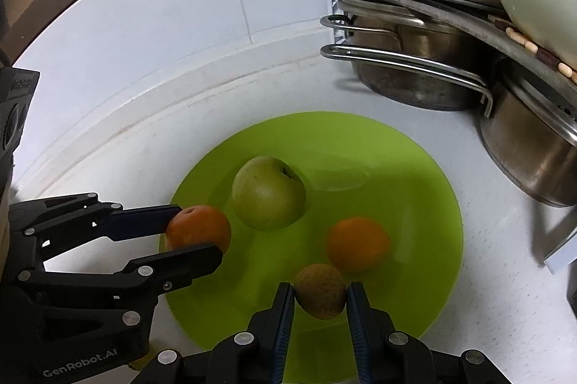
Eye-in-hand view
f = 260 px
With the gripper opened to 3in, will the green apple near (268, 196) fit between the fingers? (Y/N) Y.
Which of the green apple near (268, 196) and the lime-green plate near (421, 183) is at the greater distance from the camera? lime-green plate
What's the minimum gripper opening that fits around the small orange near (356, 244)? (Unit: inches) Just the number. 1.4
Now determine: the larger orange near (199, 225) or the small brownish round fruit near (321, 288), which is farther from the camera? larger orange
